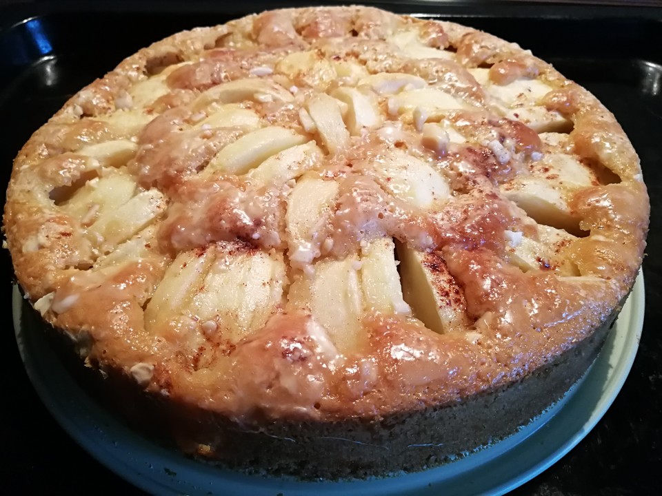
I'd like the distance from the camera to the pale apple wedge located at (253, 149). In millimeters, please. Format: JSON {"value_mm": 398}
